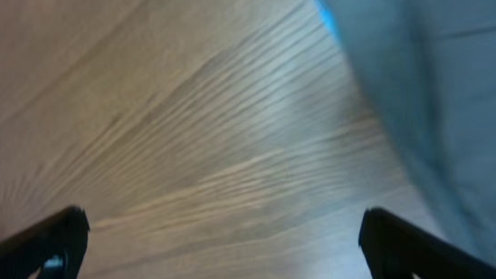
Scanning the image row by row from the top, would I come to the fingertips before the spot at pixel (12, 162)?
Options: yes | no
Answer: no
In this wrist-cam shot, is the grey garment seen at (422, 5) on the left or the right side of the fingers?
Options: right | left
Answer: right
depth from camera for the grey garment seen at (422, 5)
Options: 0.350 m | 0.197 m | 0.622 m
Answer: 0.197 m
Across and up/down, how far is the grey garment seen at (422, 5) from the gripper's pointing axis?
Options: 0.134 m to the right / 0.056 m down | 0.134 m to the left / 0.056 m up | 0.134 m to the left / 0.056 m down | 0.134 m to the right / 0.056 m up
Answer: 0.134 m to the right / 0.056 m up
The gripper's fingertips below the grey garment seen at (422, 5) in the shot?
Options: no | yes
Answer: yes
